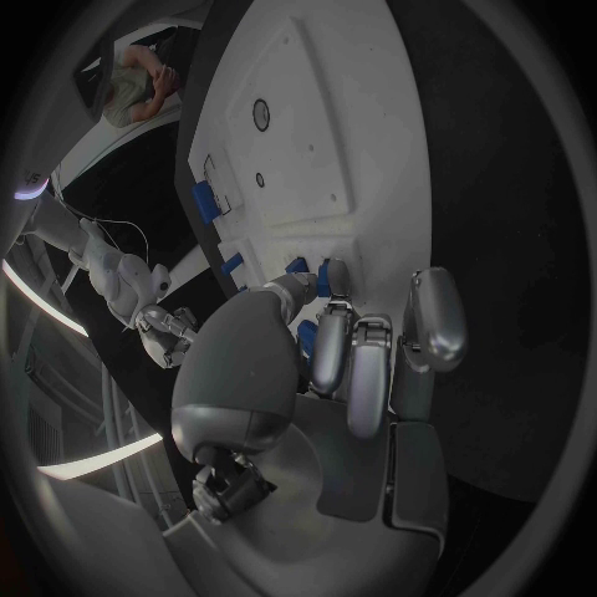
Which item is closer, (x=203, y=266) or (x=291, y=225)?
(x=291, y=225)

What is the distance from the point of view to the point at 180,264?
1092mm

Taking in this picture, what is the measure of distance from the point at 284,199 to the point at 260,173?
34 mm

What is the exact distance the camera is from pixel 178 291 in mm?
1075

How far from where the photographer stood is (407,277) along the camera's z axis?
0.340 feet

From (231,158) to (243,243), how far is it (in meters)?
0.100

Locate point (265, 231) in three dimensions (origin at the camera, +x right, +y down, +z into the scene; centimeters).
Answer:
(-4.4, -6.7, 20.0)

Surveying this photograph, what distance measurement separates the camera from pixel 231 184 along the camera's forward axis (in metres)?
0.185

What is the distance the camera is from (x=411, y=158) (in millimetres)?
66

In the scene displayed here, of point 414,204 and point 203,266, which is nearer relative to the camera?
point 414,204

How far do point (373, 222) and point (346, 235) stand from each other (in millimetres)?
24

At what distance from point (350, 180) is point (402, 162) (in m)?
0.035

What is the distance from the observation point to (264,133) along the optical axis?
0.111m

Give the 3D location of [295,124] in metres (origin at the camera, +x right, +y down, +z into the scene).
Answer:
(-0.004, -0.094, 0.091)

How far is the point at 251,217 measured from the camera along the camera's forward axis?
0.205 meters

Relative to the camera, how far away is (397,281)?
11.1cm

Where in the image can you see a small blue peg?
[323,277]

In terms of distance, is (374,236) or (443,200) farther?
(374,236)
